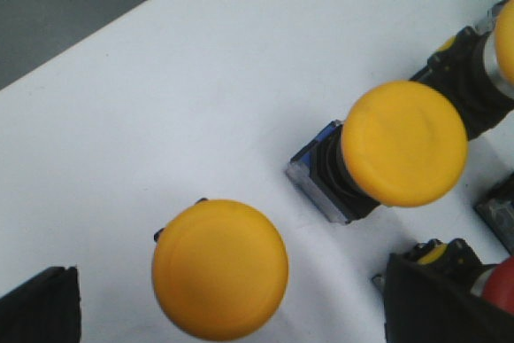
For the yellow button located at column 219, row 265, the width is 37 mm.
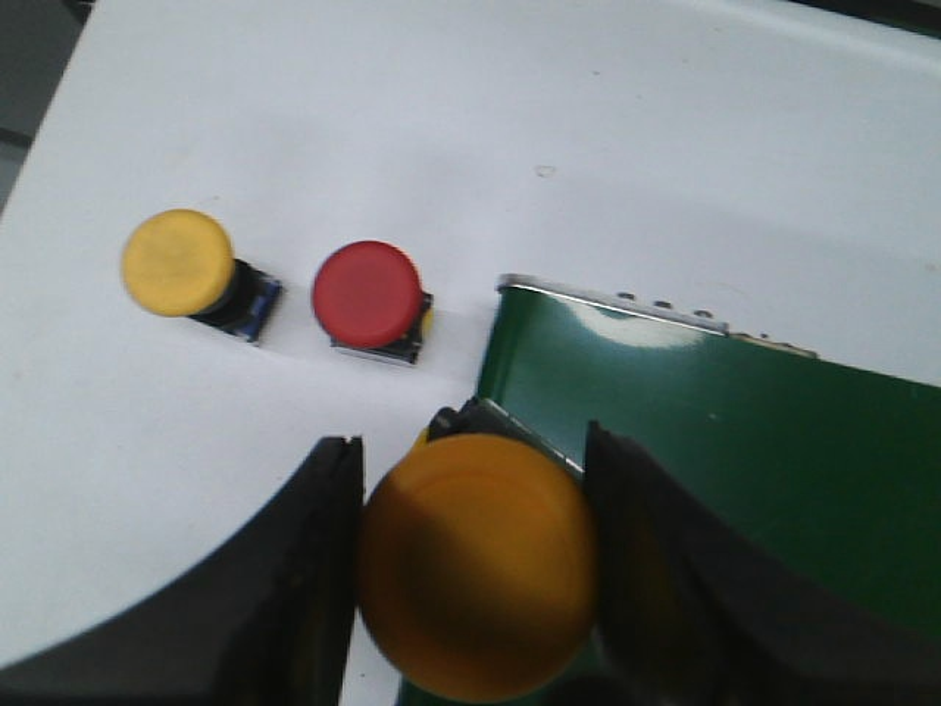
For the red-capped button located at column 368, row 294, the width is 38 mm.
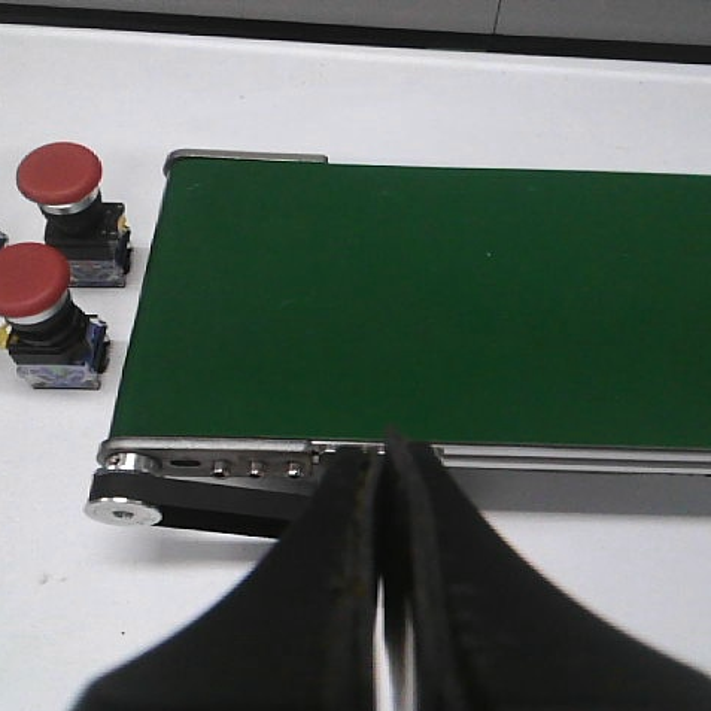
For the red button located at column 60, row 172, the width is 37 mm.
